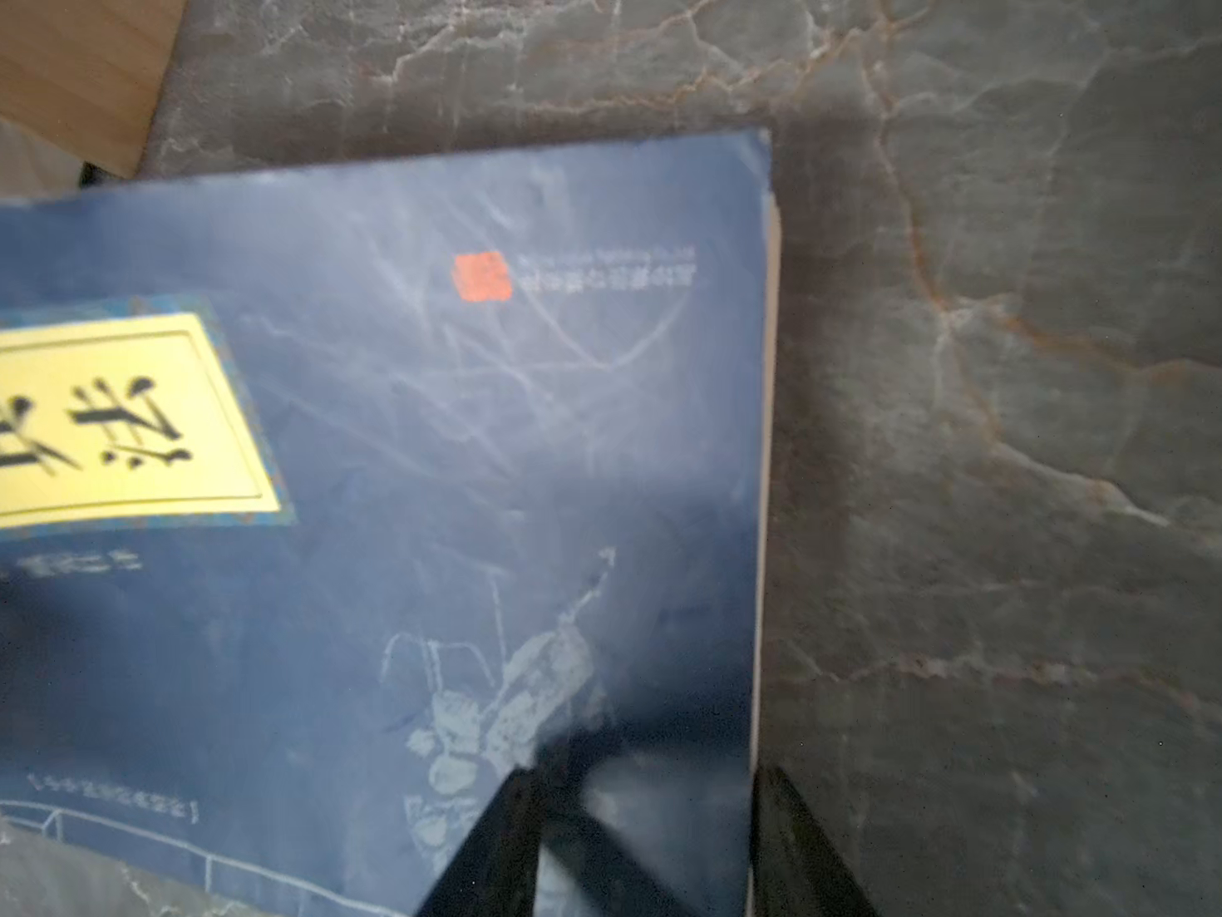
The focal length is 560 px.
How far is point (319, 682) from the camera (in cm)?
10.2
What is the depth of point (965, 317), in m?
0.09
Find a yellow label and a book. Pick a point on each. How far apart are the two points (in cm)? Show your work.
Yellow label: pixel (54, 424), depth ≈ 9.9 cm
Book: pixel (303, 459), depth ≈ 9.2 cm
Gap in the image plane ≈ 4.8 cm
Depth gap = 9.9 − 9.2 = 0.7 cm
Total distance = √(gap in the image plane² + depth gap²) = √(4.8² + 0.7²) = 4.9 cm
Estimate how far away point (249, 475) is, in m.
0.10
